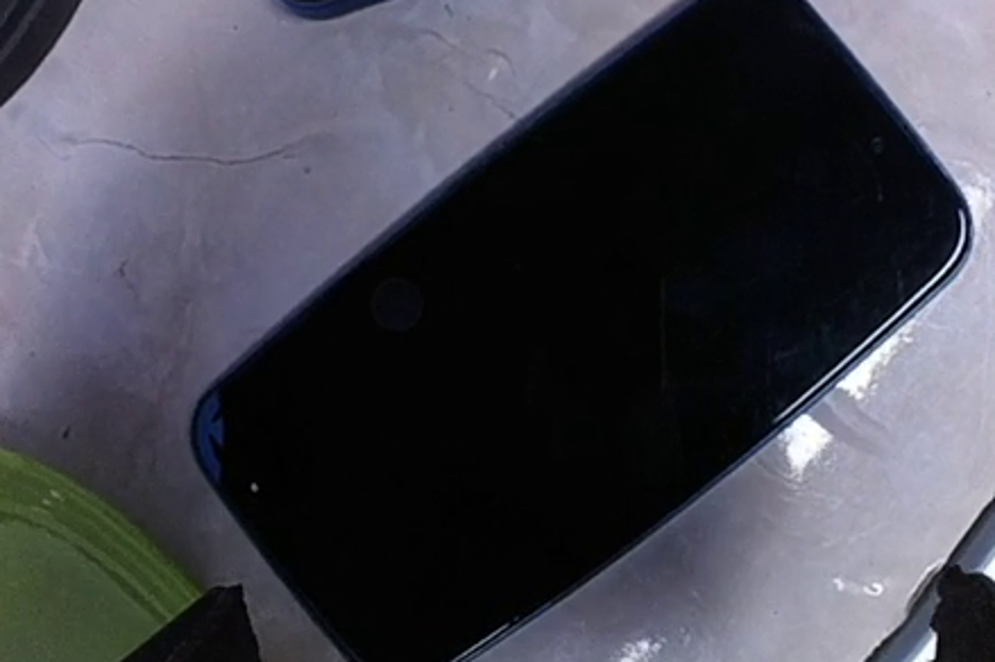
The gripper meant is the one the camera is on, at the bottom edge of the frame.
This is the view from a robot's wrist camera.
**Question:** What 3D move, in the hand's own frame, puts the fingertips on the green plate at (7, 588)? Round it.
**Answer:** 0.13 meters left / 0.04 meters down / 0.03 meters forward.

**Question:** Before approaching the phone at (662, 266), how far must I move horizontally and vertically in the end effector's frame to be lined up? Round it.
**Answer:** 0.01 meters right / 0.02 meters up.

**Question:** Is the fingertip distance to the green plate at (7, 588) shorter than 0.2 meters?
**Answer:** Yes.

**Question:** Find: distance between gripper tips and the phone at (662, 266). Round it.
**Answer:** Roughly 0.07 meters.

